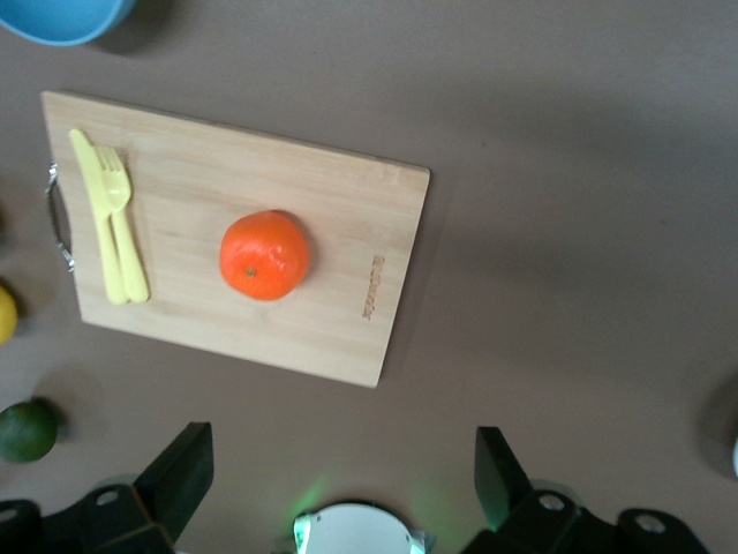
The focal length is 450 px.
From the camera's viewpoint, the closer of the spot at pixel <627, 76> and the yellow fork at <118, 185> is the spot at pixel <627, 76>.
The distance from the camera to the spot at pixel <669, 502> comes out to 54 centimetres.
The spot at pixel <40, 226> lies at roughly 45 centimetres from the camera.
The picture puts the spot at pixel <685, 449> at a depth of 50 centimetres.
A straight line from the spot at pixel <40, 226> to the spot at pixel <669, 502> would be 77 centimetres long.
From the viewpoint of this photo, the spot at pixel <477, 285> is 43 centimetres away.
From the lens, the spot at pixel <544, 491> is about 11 centimetres away.
